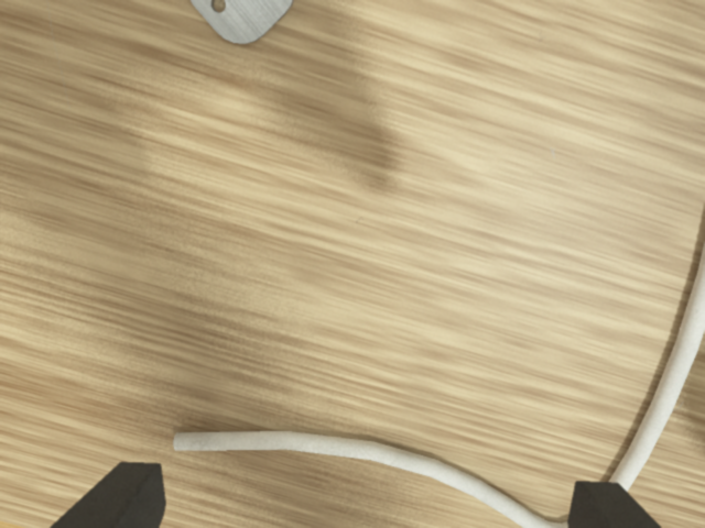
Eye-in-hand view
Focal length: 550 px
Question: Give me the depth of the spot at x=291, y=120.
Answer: 15.6 cm

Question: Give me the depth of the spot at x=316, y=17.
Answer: 14.6 cm

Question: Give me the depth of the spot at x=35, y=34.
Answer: 15.2 cm

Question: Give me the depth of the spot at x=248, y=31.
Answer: 14.5 cm

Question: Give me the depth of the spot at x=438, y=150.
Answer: 15.7 cm

